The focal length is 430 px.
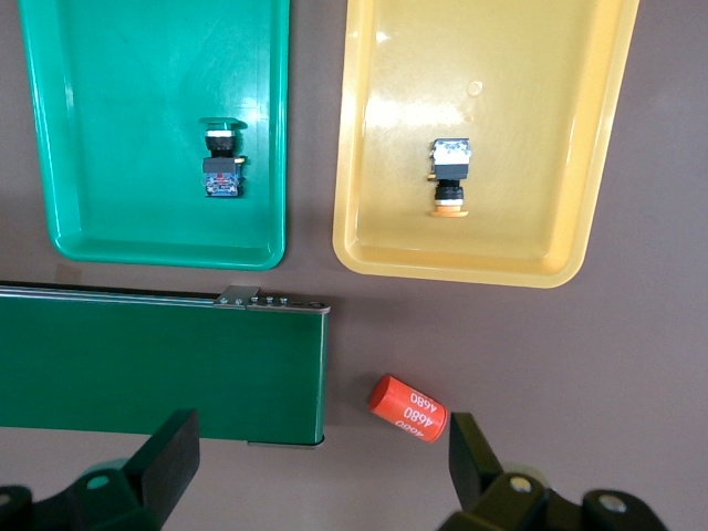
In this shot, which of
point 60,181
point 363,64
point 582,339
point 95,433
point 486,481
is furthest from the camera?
point 95,433

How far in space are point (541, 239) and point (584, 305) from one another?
0.316 ft

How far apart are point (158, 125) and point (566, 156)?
42.9cm

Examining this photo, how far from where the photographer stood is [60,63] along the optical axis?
1.416ft

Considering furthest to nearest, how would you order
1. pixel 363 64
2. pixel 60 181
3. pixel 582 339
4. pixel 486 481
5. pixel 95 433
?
pixel 95 433
pixel 582 339
pixel 60 181
pixel 363 64
pixel 486 481

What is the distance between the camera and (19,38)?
0.426 metres

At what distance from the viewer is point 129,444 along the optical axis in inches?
21.31

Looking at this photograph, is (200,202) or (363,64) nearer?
(363,64)

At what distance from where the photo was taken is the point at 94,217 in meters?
0.470

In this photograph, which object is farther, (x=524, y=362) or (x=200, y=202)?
(x=524, y=362)

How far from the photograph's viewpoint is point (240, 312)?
1.397 ft

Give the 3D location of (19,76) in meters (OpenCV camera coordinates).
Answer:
(-0.346, -0.195, 0.435)

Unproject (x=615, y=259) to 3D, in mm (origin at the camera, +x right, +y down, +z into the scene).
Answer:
(289, -9, 474)

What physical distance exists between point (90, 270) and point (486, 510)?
51.6cm

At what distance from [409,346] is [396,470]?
173 millimetres

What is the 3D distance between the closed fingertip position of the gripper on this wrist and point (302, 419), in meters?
0.314

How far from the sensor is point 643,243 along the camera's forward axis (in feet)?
1.540

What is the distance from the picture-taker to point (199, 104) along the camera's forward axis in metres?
0.440

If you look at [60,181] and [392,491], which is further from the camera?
[392,491]

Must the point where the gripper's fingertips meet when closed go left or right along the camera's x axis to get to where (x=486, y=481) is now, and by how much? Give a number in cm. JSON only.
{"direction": "right", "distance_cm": 4.5}

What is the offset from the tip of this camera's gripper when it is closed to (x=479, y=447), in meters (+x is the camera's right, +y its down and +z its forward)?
(0.046, -0.008, -0.041)

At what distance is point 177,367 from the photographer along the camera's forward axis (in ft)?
1.445

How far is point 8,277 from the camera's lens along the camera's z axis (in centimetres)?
48.8

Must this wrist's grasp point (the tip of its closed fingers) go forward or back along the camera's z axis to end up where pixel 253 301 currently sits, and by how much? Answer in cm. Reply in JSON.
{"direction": "forward", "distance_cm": 27.3}

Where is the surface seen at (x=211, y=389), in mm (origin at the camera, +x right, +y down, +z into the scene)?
(-151, 128, 446)

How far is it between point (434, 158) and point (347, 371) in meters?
0.263

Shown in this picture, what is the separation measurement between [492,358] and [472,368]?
26mm
